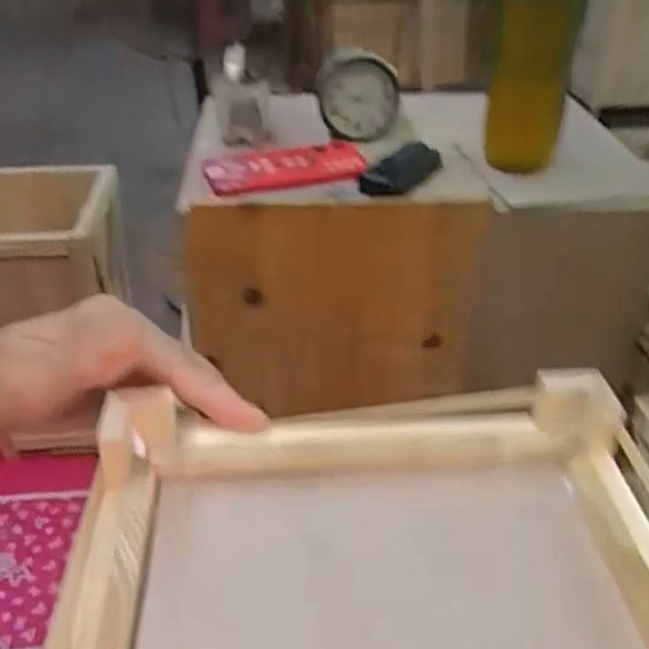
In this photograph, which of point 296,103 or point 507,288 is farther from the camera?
point 296,103

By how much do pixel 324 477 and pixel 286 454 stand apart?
0.061 feet

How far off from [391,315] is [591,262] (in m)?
0.208

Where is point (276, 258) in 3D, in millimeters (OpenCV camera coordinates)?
(-44, -61, 632)

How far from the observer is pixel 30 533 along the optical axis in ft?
3.493

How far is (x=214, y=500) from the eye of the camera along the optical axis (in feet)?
0.945

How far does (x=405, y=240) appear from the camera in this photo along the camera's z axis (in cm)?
59.7

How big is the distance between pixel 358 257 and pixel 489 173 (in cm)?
21.0

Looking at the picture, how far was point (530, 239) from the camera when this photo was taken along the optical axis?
64.7 centimetres

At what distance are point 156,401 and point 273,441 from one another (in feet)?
0.173

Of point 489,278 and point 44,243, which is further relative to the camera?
point 44,243

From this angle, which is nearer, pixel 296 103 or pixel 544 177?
pixel 544 177

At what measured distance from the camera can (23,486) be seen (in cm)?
116.6

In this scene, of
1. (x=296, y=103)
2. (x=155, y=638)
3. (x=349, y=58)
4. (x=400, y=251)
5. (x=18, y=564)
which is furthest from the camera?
(x=18, y=564)

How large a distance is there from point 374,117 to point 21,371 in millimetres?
598

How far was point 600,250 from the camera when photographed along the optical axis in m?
0.679

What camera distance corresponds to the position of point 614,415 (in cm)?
28.2

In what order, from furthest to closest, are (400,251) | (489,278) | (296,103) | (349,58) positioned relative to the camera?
1. (296,103)
2. (349,58)
3. (489,278)
4. (400,251)

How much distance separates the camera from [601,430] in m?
0.282

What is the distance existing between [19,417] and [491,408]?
0.207 meters

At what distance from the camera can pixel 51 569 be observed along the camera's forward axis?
102.3 cm

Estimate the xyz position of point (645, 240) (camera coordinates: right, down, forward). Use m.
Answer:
(0.319, -0.083, 0.682)

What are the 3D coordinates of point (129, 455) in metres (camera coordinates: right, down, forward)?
(-0.080, 0.054, 0.280)
